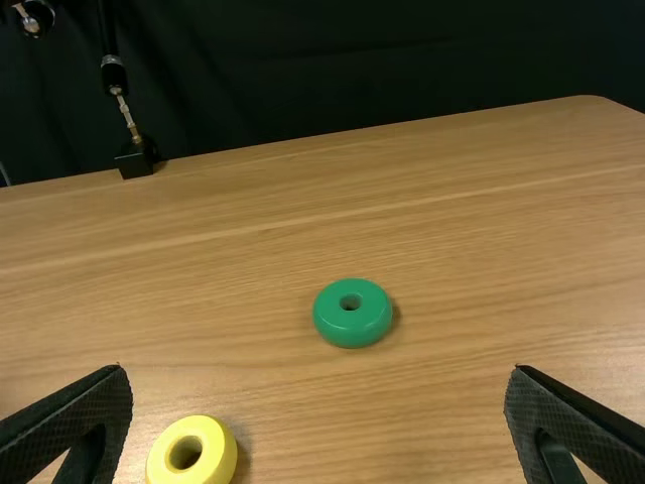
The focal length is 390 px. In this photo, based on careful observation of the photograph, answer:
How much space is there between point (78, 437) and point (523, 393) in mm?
93

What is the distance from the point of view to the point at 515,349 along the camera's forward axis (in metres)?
0.259

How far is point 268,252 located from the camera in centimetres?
38.1

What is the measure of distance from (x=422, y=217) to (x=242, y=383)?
0.777 ft

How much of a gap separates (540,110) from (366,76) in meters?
0.273

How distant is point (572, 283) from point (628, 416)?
0.108m

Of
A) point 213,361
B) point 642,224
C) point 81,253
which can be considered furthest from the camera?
point 81,253

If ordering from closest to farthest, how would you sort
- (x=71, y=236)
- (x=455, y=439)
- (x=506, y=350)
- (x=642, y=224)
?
(x=455, y=439), (x=506, y=350), (x=642, y=224), (x=71, y=236)

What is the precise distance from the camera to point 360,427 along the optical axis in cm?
23.1

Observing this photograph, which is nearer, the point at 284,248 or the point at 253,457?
the point at 253,457

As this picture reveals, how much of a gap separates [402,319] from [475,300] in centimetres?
5.8

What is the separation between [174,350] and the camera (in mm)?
297

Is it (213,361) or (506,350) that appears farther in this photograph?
(213,361)

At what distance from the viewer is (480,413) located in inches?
8.95

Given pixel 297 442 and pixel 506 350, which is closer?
pixel 297 442

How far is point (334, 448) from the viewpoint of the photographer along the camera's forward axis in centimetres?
22.3

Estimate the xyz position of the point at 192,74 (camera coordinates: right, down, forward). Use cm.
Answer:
(-20.8, -28.7, 65.7)

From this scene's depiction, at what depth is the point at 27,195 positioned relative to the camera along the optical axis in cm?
57.2

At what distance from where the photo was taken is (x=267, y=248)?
0.387 metres

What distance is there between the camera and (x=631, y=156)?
435 mm

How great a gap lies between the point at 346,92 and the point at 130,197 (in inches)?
15.20

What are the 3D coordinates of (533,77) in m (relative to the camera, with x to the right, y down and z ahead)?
(0.361, -0.277, 0.642)

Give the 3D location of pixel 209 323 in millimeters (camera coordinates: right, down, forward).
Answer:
(-87, 64, 316)
